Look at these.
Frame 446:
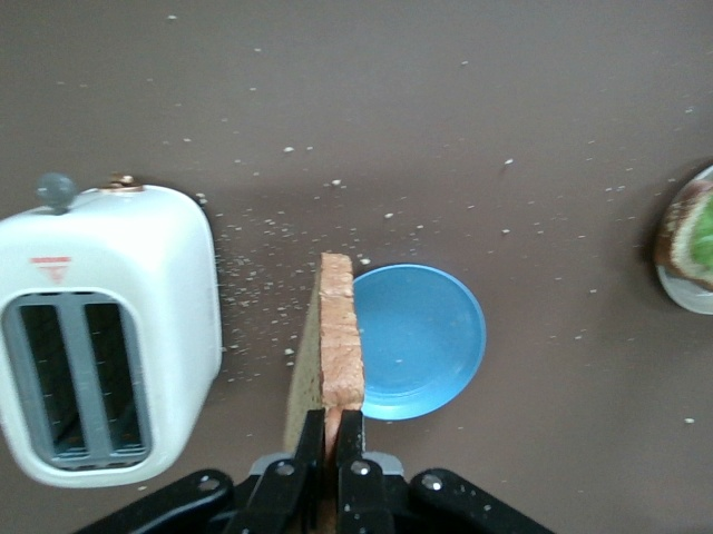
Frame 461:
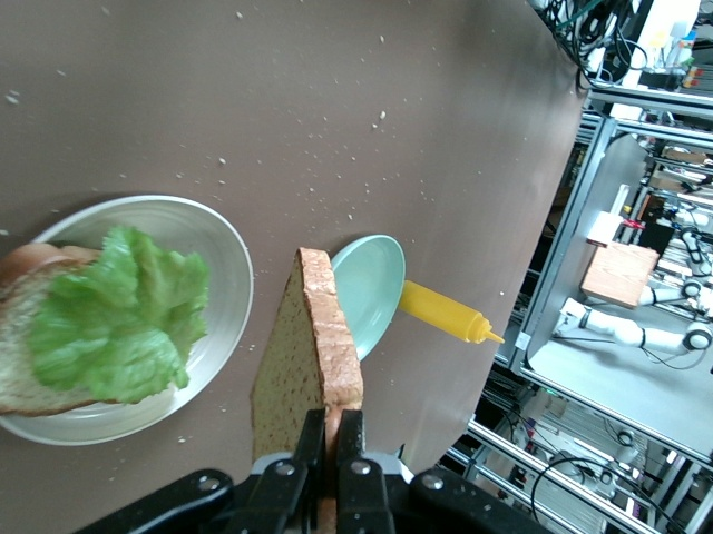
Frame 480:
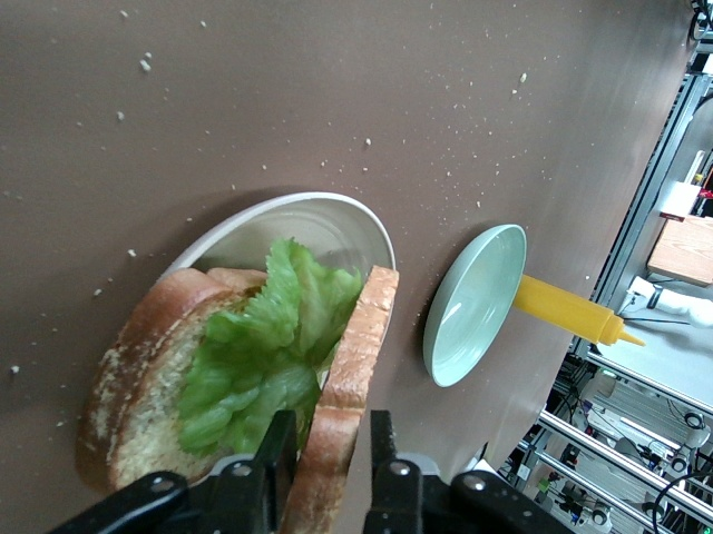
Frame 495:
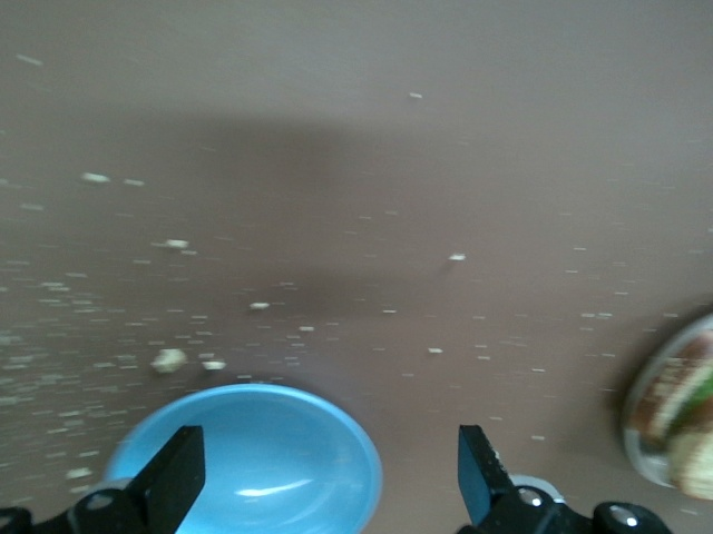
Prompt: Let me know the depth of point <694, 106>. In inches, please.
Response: 11.7

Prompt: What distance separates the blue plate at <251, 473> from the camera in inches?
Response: 13.6

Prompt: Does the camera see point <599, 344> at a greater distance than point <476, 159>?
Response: yep

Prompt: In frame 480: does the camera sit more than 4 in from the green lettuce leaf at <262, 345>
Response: yep

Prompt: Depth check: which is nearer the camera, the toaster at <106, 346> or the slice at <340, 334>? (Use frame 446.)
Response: slice

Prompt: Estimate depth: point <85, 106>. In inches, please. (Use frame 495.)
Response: 9.4

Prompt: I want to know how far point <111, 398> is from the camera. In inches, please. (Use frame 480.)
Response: 6.3

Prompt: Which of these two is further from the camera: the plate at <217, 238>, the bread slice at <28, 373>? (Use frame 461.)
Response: plate

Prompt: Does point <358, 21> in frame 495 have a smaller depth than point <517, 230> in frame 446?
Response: yep

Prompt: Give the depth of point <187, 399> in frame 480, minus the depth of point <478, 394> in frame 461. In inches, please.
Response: -55.7

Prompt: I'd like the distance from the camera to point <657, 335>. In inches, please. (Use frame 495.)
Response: 14.5

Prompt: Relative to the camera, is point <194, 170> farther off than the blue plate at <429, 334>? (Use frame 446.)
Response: nope

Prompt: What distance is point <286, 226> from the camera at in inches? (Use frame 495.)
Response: 11.1

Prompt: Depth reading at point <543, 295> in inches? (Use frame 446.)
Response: 20.6

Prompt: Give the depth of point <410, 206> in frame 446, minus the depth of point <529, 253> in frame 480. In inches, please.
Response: -7.4

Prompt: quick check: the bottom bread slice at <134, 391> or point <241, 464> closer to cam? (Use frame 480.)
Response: point <241, 464>

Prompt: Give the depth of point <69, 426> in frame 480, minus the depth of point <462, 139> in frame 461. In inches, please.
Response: -19.8

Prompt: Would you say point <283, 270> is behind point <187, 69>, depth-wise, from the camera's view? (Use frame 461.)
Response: yep

